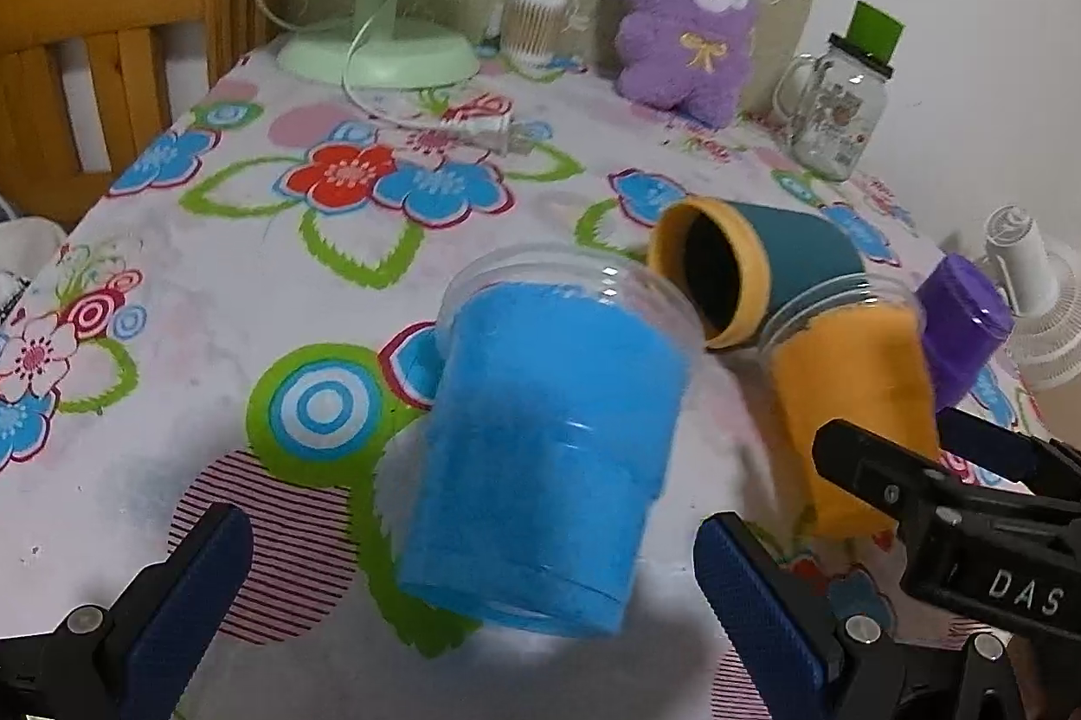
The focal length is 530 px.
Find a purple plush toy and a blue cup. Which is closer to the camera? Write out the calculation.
Purple plush toy: at (683, 38), depth: about 37.6 cm
Blue cup: at (568, 350), depth: about 11.5 cm
Depths: 11.5 < 37.6
Answer: blue cup
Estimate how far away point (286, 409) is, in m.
0.167
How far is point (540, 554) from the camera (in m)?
0.097
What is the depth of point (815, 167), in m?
0.415
